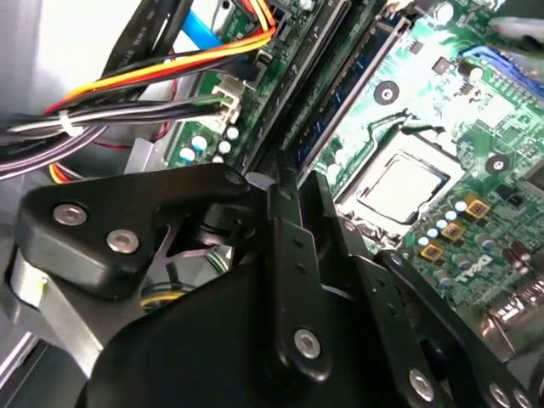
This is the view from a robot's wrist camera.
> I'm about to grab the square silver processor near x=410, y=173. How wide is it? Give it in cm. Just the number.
5.6
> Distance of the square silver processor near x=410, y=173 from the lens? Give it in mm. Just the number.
179
